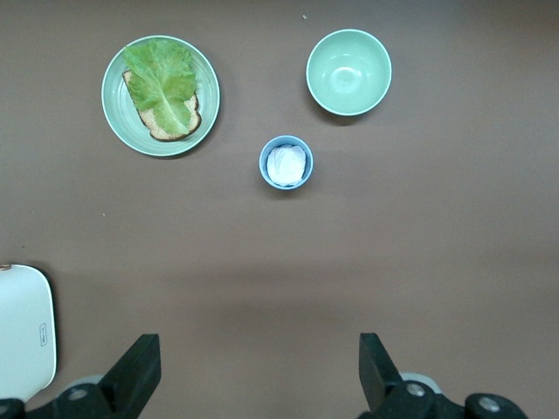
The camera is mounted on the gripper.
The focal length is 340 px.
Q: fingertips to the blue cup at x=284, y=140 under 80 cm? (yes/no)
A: yes
